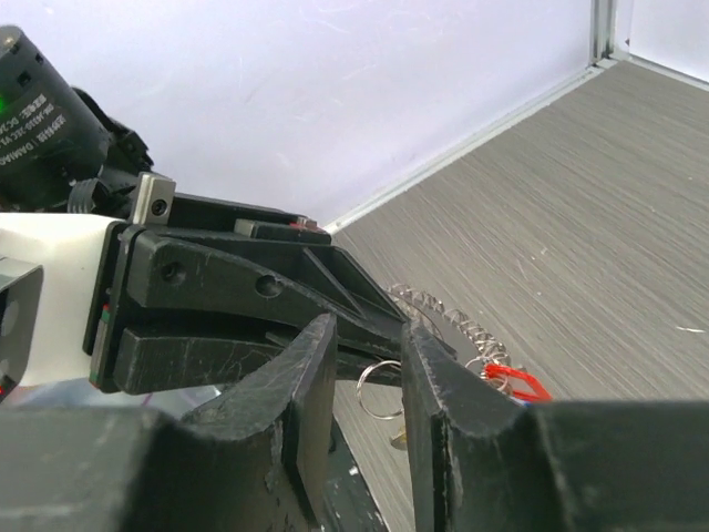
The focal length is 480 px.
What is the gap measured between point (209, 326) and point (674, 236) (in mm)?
582

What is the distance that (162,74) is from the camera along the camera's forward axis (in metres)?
0.617

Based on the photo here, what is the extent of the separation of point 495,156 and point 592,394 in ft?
1.354

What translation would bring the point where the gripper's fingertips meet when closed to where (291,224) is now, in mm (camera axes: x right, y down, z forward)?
(-32, -39, 72)

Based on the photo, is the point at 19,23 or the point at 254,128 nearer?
the point at 19,23

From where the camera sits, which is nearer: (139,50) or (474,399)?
(474,399)

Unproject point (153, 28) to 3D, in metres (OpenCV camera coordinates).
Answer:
(-0.239, -0.284, 0.583)

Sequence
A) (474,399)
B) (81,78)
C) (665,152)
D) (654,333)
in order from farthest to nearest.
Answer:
(665,152)
(81,78)
(654,333)
(474,399)

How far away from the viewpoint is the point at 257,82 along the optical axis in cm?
66.8

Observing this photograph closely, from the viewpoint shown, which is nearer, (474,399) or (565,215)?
(474,399)

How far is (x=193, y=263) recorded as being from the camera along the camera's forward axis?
0.159 metres

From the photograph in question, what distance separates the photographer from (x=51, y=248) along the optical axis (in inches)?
5.91

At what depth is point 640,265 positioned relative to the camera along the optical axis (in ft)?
1.795

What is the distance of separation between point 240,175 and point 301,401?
0.694m

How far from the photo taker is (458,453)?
5.3 cm

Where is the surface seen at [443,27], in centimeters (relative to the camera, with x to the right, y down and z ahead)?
(13.6, -36.3, 72.4)

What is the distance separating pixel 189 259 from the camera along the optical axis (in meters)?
0.158

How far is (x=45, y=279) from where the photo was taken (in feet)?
0.495

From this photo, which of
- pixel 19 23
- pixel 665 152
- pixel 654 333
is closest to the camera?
pixel 654 333

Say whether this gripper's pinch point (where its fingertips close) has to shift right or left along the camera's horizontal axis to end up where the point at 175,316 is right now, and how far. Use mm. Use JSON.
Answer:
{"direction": "left", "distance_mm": 66}

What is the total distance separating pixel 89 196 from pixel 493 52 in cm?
74.7

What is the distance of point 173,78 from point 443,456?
66.7cm

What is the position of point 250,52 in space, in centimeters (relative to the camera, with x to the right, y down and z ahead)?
(-13.6, -28.2, 64.2)

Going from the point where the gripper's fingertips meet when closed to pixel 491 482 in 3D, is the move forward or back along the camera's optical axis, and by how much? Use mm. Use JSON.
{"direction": "back", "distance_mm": 100}

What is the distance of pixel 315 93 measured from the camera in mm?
709

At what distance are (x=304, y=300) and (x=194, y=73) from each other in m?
0.557

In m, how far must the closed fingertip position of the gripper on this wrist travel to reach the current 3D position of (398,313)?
0.062
